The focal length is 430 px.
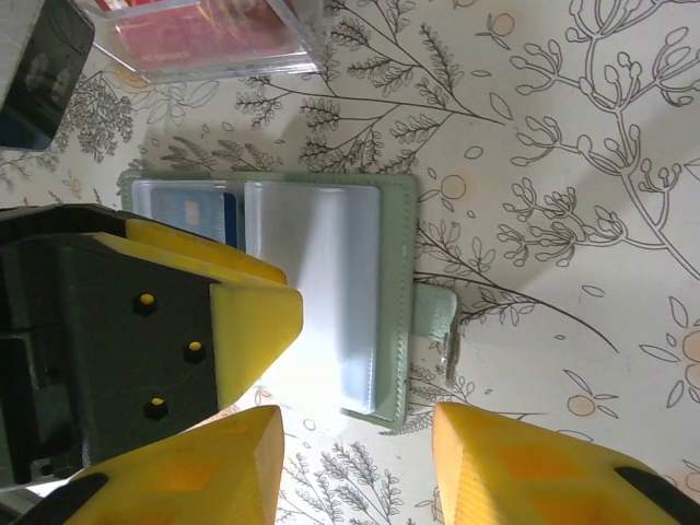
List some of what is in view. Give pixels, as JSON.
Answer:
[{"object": "clear box", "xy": [312, 45]}]

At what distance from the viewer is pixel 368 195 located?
16.9 cm

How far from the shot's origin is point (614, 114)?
131 mm

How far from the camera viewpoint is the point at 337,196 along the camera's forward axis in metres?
0.169

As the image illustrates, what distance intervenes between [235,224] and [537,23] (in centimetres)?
14.0

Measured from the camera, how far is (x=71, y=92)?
0.137 metres

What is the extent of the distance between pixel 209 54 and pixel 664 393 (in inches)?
8.48

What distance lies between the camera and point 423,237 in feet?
0.538

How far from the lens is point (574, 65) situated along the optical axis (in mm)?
133

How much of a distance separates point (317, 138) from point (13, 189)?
0.232m

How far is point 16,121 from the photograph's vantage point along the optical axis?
0.115m

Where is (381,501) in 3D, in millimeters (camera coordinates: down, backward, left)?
(110, -194, -13)

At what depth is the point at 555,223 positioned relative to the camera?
14.3cm

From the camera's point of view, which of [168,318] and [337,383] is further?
[337,383]

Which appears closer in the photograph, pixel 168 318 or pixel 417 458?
pixel 168 318

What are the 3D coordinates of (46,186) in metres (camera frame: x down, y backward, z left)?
(-0.047, -0.261, 0.190)

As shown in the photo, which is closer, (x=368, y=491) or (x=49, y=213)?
(x=49, y=213)

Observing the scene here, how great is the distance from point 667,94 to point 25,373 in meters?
0.190
